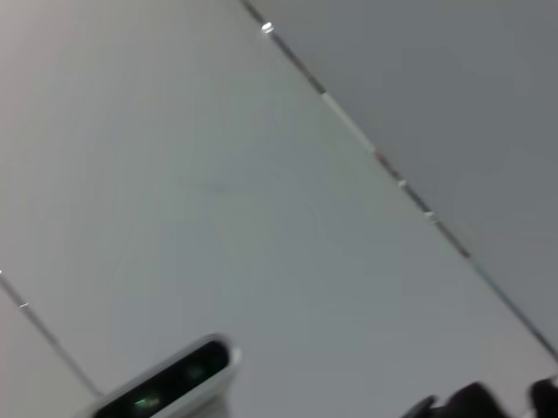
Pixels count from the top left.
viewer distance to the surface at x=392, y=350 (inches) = 32.3
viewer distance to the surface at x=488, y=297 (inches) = 33.3
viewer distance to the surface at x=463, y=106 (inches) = 26.7
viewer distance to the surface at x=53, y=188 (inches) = 31.2
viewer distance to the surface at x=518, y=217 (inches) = 28.5
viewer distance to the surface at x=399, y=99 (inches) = 29.5
